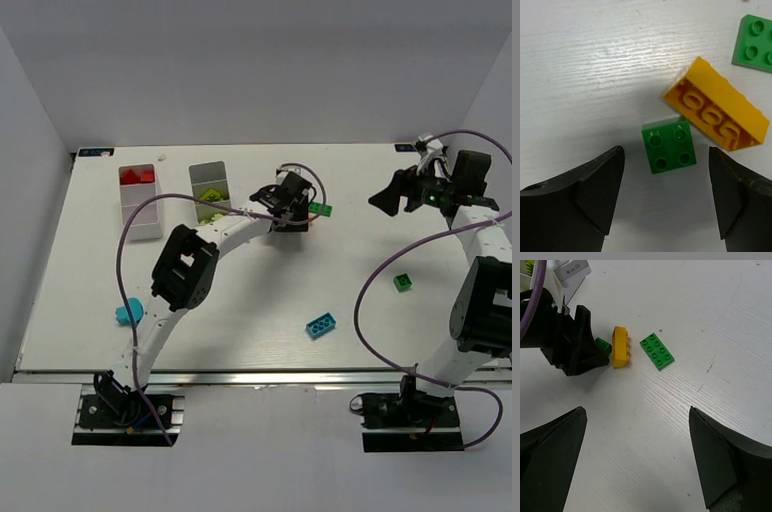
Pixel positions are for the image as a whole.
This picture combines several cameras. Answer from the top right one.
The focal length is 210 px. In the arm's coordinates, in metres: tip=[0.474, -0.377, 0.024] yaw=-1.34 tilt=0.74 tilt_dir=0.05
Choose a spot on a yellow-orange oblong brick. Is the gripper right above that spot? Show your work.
Yellow-orange oblong brick: at (719, 107)
Spot straight below the gripper: (665, 151)
Offset right in the image ≈ 0.027 m
Offset up in the image ≈ 0.033 m
Image right, in the arm's axes = (cos(yaw), sin(yaw)) = (cos(-1.34), sin(-1.34)) = (0.229, -0.973)
Image up, in the arm's axes = (-sin(yaw), cos(yaw)) = (0.973, 0.229)
Move = offset right × image right + offset up × image up = 0.027 × (0.229, -0.973) + 0.033 × (0.973, 0.229) = (0.038, -0.019) m
New position = tip + move = (0.474, -0.377) + (0.038, -0.019) = (0.512, -0.396) m
Length of the move = √(0.038² + (-0.019)²) = 0.042 m
Lined up (within 0.02 m)? 0.042 ≥ 0.02, so no
